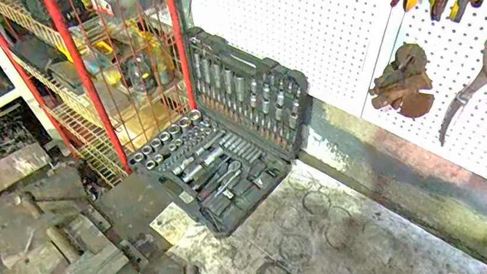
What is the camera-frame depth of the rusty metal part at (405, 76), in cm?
60.0
